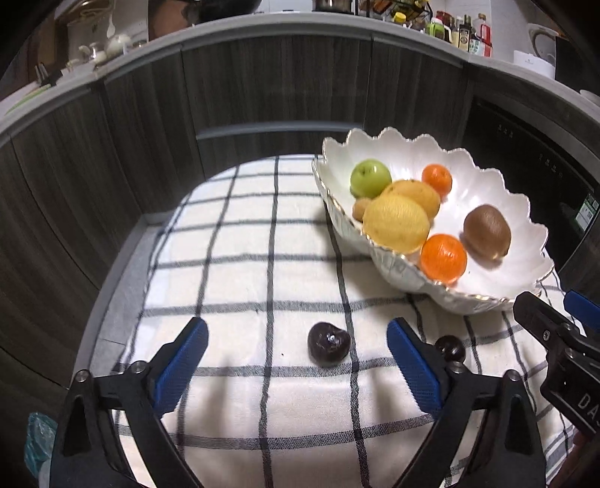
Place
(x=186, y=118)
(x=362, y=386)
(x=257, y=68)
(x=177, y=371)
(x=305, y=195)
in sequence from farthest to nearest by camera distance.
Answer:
(x=186, y=118) > (x=257, y=68) > (x=305, y=195) > (x=362, y=386) > (x=177, y=371)

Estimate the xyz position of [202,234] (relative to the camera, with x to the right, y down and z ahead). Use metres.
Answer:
(-0.104, -0.022, 0.238)

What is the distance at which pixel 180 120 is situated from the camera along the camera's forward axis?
63.2 centimetres

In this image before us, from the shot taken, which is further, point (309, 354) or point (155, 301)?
point (155, 301)

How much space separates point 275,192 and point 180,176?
714 millimetres

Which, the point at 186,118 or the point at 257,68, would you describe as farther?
the point at 186,118

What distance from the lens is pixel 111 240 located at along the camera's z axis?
71.3cm

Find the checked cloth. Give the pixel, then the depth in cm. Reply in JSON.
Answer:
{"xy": [240, 240], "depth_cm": 23.1}

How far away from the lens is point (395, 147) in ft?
0.945

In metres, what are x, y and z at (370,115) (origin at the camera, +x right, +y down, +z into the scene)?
(0.248, -0.472, 0.651)

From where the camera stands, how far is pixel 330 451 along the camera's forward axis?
105 millimetres

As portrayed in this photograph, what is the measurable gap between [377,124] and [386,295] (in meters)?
0.717

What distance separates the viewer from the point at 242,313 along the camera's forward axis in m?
0.176

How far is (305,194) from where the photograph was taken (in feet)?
0.946

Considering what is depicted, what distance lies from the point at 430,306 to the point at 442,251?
5.0 cm

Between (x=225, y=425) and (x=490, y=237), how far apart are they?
28.5 cm

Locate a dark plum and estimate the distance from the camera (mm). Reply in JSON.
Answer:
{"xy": [329, 344], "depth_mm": 139}

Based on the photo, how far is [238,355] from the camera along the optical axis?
15.2 cm

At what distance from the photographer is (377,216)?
18.1 cm
